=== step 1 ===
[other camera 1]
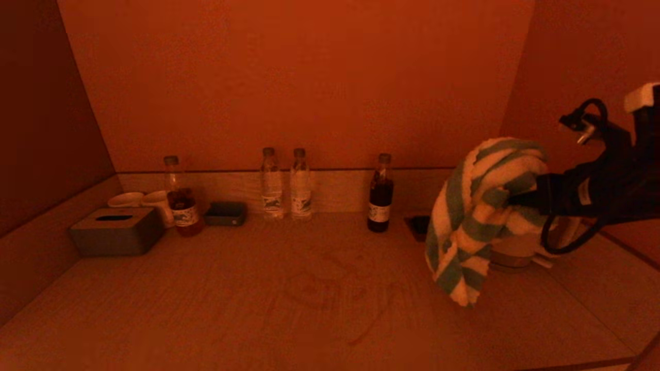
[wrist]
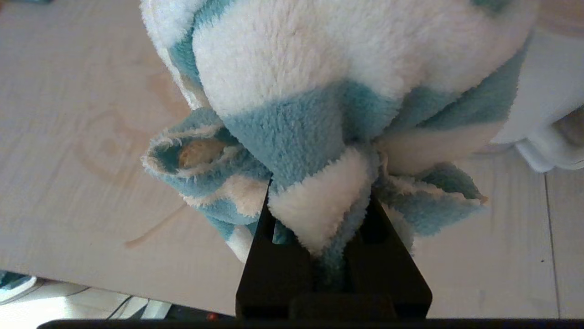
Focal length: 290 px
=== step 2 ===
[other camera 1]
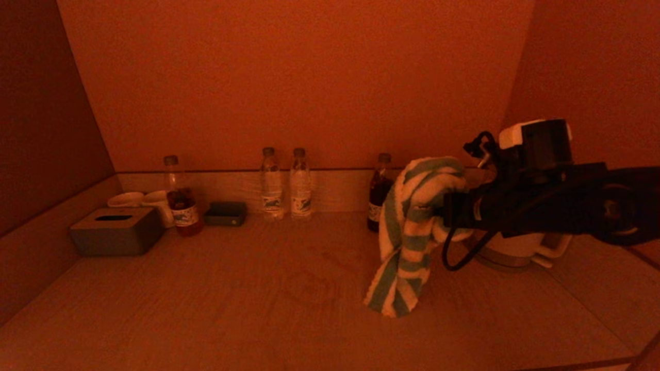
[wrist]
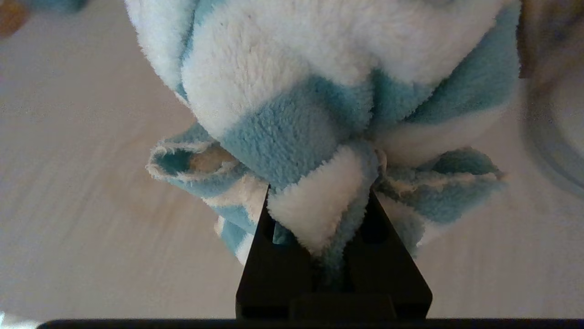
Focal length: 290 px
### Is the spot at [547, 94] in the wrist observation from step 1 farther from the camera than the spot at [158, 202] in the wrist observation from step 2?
No.

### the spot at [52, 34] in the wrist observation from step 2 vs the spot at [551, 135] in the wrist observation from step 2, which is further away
The spot at [52, 34] in the wrist observation from step 2.

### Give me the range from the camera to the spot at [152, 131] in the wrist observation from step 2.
0.370 m.

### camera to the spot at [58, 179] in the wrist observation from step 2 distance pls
0.379 m.

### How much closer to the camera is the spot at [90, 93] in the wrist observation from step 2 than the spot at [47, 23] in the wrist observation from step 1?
0.105 m.

